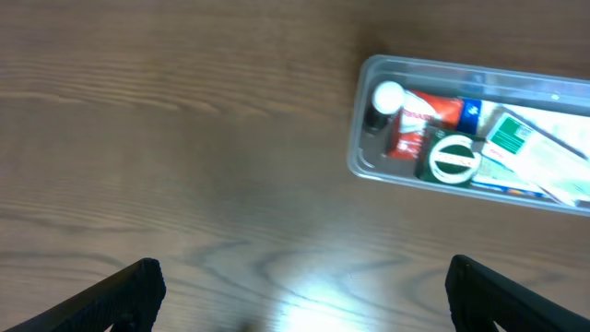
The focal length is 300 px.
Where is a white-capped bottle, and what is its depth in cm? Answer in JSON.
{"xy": [383, 103], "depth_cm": 30.6}
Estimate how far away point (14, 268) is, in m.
0.47
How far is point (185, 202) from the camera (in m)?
0.44
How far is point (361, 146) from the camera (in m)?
0.42
